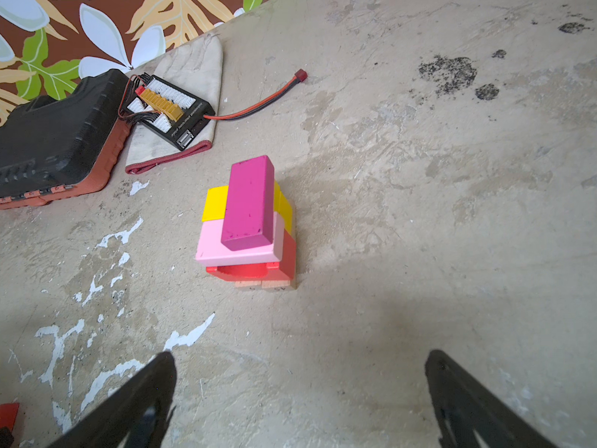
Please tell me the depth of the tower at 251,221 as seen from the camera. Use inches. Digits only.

6.1

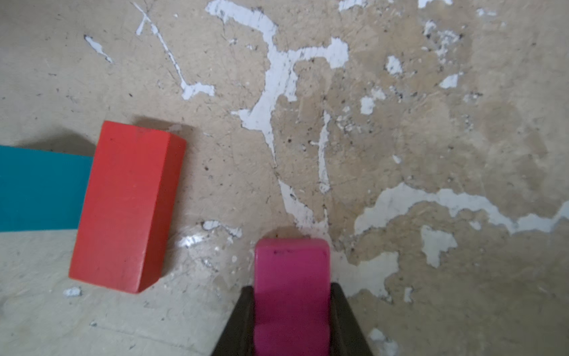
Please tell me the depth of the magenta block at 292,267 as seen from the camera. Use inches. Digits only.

3.4

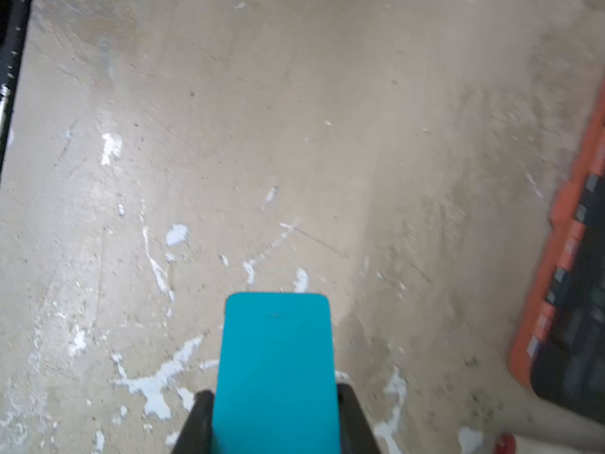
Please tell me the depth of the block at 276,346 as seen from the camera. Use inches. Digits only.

3.5

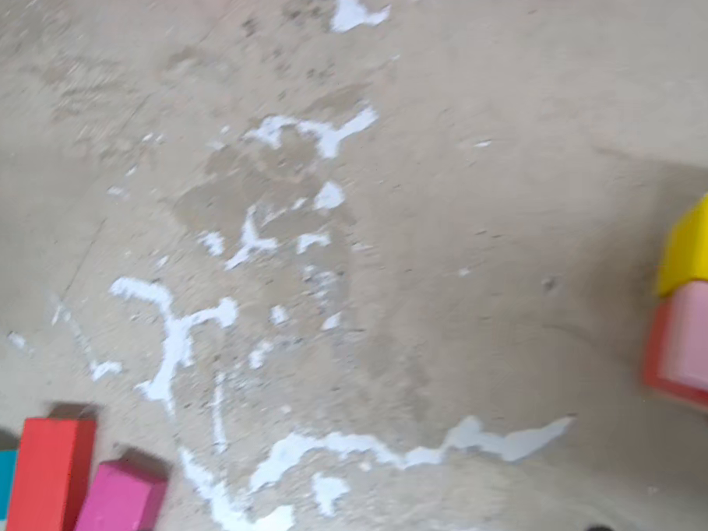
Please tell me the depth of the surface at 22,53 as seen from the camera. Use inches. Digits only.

12.9

